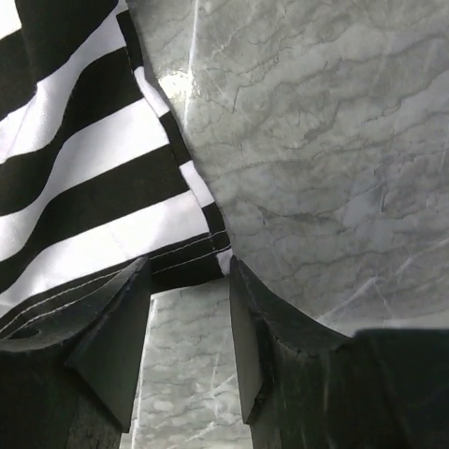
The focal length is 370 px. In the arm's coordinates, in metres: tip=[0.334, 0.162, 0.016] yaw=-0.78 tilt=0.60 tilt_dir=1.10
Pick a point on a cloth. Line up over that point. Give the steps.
Cloth: pixel (46, 172)
Going straight down, the gripper lands at: (190, 266)
Gap right in the picture: about -0.053 m
Gap up in the picture: about 0.039 m
Picture right, in the arm's axes = (cos(yaw), sin(yaw)) = (cos(-0.78), sin(-0.78)) = (0.711, -0.703)
Picture up, in the arm's axes = (-sin(yaw), cos(yaw)) = (0.703, 0.711)
Move = gap right * picture right + gap up * picture up = -0.053 * (0.711, -0.703) + 0.039 * (0.703, 0.711) = (-0.010, 0.065) m
Goal = tip + move = (0.334, 0.162) + (-0.010, 0.065) = (0.324, 0.227) m
Length of the move = sqrt((-0.010)^2 + 0.065^2) = 0.066 m
Lined up to begin with (within 0.02 m)? 0.066 >= 0.02, so no
